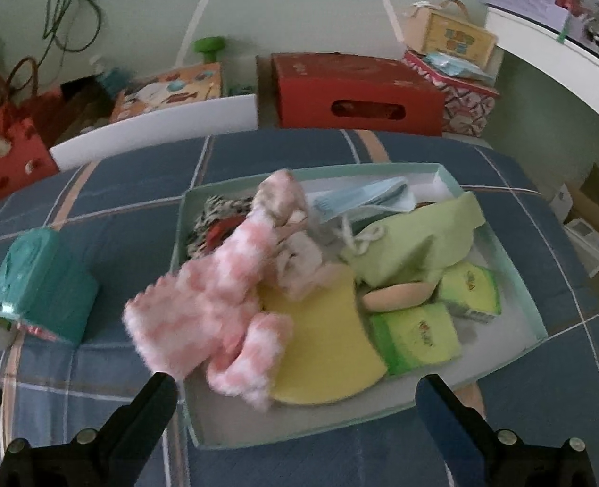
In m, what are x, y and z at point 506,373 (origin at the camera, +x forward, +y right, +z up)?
(0.184, 0.181, -0.103)

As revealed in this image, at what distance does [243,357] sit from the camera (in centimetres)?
13.6

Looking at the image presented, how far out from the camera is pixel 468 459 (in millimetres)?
54

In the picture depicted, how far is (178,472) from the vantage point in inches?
5.46

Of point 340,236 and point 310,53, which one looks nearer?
point 340,236

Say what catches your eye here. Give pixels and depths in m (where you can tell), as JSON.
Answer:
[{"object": "light green cloth", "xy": [420, 240], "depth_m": 0.203}, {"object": "red bag", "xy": [9, 156]}, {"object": "pink-and-white fuzzy sock", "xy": [214, 321], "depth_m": 0.146}, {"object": "red cardboard box", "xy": [355, 93], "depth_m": 0.473}, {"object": "pale blue face mask", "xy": [365, 197], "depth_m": 0.246}, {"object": "yellow cloth", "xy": [320, 344], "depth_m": 0.172}]

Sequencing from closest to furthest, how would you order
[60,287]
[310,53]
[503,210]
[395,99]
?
[60,287]
[503,210]
[395,99]
[310,53]

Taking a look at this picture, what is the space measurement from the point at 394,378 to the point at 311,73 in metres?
0.51

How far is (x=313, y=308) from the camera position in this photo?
187 millimetres

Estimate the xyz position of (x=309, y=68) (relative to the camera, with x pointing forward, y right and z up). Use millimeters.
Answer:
(499, 21, 349)

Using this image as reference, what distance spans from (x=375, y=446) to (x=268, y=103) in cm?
64.0

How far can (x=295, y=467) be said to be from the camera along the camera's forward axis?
14.7 centimetres

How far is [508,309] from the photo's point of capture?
0.22 meters

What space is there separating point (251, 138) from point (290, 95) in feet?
0.46

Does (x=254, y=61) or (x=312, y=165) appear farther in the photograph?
(x=254, y=61)

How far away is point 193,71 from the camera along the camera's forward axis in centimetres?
49.3

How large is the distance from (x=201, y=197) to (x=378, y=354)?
0.698 feet

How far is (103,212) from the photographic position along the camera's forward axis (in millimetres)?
298
